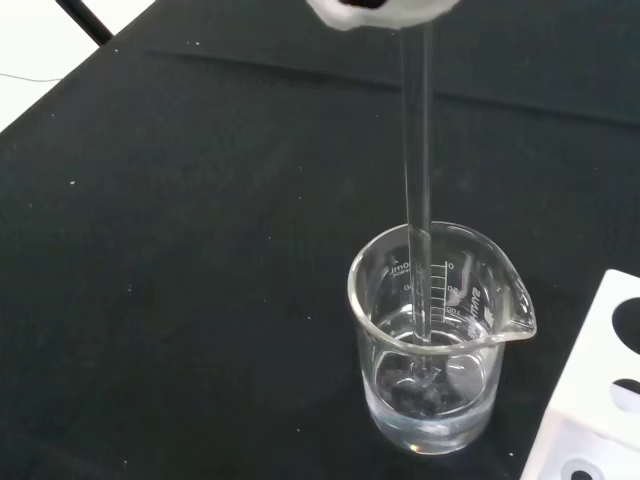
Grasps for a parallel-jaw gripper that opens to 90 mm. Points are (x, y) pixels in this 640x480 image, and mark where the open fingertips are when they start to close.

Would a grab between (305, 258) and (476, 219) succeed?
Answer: No

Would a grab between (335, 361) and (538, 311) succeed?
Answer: Yes

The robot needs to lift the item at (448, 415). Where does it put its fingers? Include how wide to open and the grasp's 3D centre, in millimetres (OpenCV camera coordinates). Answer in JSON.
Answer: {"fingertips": [[334, 317], [547, 328]], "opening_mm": 90, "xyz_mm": [50, 35, 264]}

